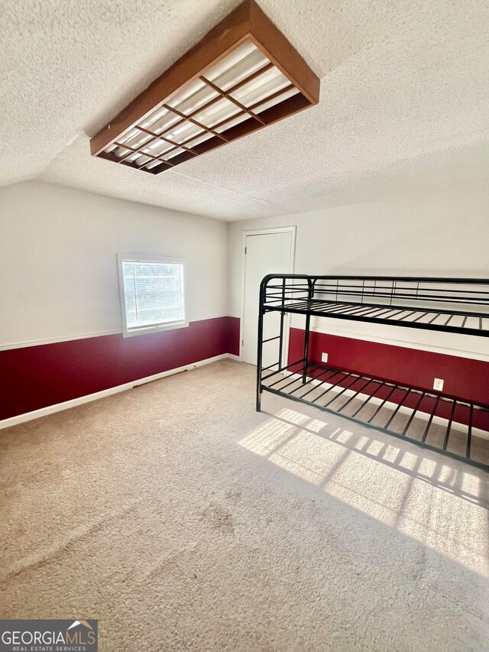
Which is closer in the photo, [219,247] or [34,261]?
[34,261]

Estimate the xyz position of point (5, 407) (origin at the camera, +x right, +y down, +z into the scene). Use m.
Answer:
(-2.03, 0.70, 2.12)

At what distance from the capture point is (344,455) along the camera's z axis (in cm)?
190

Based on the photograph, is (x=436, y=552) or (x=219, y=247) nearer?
(x=436, y=552)

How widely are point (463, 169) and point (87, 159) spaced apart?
2501 mm

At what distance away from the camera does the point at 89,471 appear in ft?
5.65

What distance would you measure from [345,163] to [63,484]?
9.11 ft

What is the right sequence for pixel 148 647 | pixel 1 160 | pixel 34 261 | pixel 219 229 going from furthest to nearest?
pixel 219 229, pixel 34 261, pixel 1 160, pixel 148 647

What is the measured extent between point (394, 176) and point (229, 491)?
2.46 m

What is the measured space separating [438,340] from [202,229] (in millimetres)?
2948

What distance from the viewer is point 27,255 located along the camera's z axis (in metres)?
2.10

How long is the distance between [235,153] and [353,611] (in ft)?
7.68

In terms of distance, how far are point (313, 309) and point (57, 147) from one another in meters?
2.06

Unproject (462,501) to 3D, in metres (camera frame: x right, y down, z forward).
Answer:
(1.34, 1.08, 1.54)

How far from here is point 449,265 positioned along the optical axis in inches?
83.1

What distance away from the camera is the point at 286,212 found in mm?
2955

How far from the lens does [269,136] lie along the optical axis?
1324 mm

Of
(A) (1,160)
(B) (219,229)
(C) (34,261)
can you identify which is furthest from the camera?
(B) (219,229)

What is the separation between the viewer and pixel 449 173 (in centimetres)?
175

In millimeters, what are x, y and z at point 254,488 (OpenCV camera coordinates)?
(66, 1044, 1607)

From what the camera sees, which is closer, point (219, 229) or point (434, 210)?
point (434, 210)

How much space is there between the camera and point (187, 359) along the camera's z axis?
11.5ft

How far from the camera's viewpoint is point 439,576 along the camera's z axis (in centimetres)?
116
